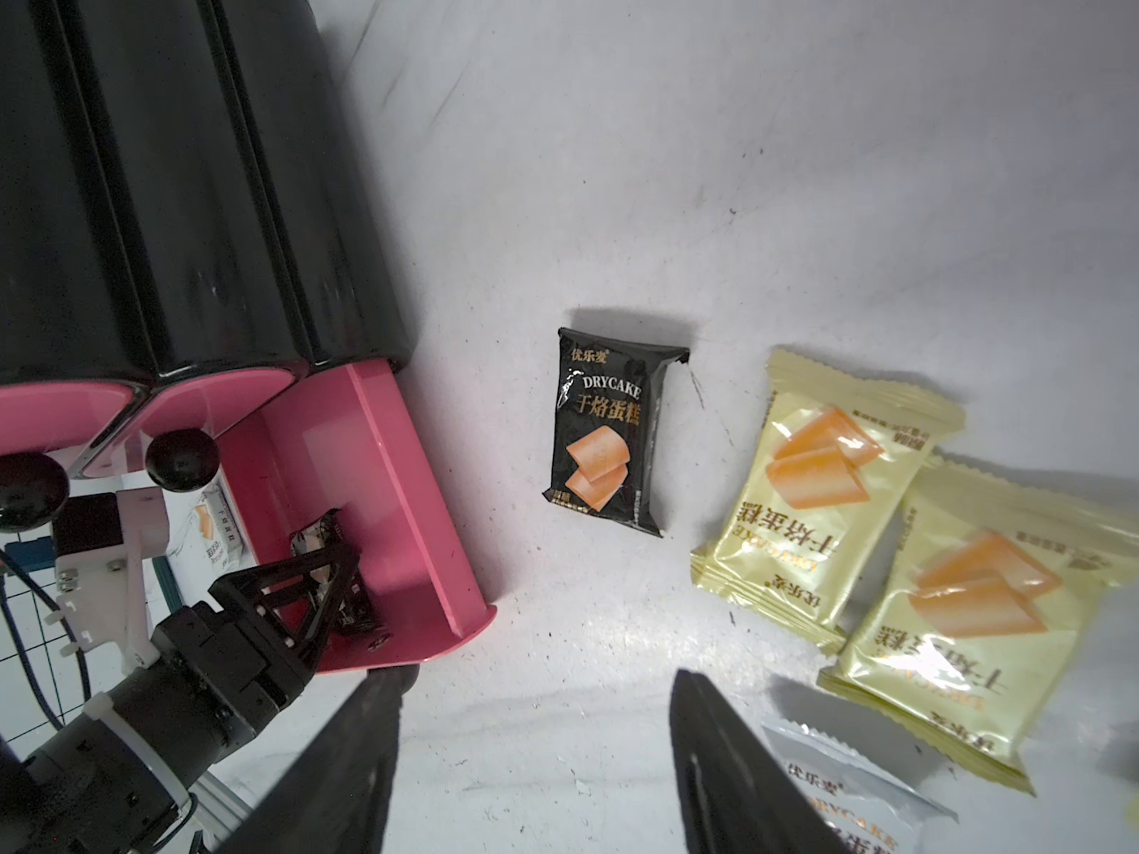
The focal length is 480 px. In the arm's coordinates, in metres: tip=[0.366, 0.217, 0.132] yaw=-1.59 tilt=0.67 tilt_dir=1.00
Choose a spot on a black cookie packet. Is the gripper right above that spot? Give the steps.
Black cookie packet: at (612, 371)
Going straight down, the gripper lands at: (706, 532)
Error right in the picture ≈ -0.033 m
Error up in the picture ≈ 0.058 m
Picture right, in the arm's axes = (cos(yaw), sin(yaw)) = (cos(-1.59), sin(-1.59)) = (-0.019, -1.000)
Picture up, in the arm's axes = (-sin(yaw), cos(yaw)) = (1.000, -0.019)
Move = error right * picture right + error up * picture up = -0.033 * (-0.019, -1.000) + 0.058 * (1.000, -0.019) = (0.059, 0.032) m
Goal = tip + move = (0.366, 0.217) + (0.059, 0.032) = (0.425, 0.249) m
Distance to move = sqrt(0.059^2 + 0.032^2) = 0.067 m
Lined up (within 0.02 m)? 0.067 >= 0.02, so no
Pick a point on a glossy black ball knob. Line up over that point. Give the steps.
Glossy black ball knob: at (180, 455)
Going straight down, the gripper lands at: (706, 532)
Error right in the picture ≈ -0.224 m
Error up in the picture ≈ 0.020 m
Picture right, in the arm's axes = (cos(yaw), sin(yaw)) = (cos(-1.59), sin(-1.59)) = (-0.019, -1.000)
Picture up, in the arm's axes = (-sin(yaw), cos(yaw)) = (1.000, -0.019)
Move = error right * picture right + error up * picture up = -0.224 * (-0.019, -1.000) + 0.020 * (1.000, -0.019) = (0.024, 0.224) m
Goal = tip + move = (0.366, 0.217) + (0.024, 0.224) = (0.390, 0.441) m
Distance to move = sqrt(0.024^2 + 0.224^2) = 0.225 m
Already lined up (within 0.02 m)? 0.225 >= 0.02, so no
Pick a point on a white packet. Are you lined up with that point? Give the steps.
White packet: at (873, 810)
Going straight down, the gripper lands at: (706, 532)
Error right in the picture ≈ 0.062 m
Error up in the picture ≈ -0.081 m
Picture right, in the arm's axes = (cos(yaw), sin(yaw)) = (cos(-1.59), sin(-1.59)) = (-0.019, -1.000)
Picture up, in the arm's axes = (-sin(yaw), cos(yaw)) = (1.000, -0.019)
Move = error right * picture right + error up * picture up = 0.062 * (-0.019, -1.000) + (-0.081) * (1.000, -0.019) = (-0.082, -0.060) m
Goal = tip + move = (0.366, 0.217) + (-0.082, -0.060) = (0.284, 0.157) m
Distance to move = sqrt((-0.082)^2 + (-0.060)^2) = 0.102 m
Lined up (within 0.02 m)? 0.102 >= 0.02, so no
